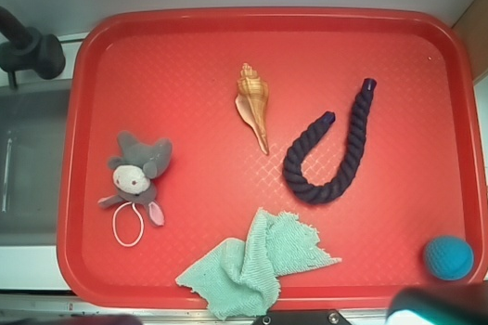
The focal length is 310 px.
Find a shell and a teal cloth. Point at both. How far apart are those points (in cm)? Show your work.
Shell: pixel (251, 106), depth ≈ 29.4 cm
Teal cloth: pixel (251, 266), depth ≈ 26.8 cm
Offset across the image ≈ 14.9 cm
Depth offset = 29.4 - 26.8 = 2.6 cm
Total distance = sqrt(offset across the image^2 + depth offset^2) = sqrt(14.9^2 + 2.6^2) = 15.1 cm
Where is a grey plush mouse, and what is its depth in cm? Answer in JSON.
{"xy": [136, 167], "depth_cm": 27.4}
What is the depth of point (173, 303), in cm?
27.1
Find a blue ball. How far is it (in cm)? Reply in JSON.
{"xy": [447, 257], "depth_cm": 26.9}
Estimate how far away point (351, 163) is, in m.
0.292
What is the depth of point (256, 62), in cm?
30.9
